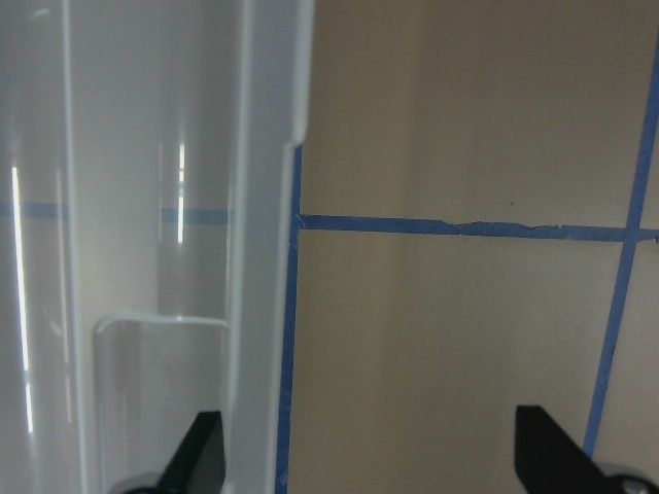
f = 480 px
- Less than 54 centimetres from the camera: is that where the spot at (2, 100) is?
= yes
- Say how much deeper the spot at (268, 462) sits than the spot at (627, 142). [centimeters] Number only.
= 5.0
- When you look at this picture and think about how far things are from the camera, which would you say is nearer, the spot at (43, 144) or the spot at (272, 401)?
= spot at (43, 144)
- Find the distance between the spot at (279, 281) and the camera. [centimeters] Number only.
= 33.4
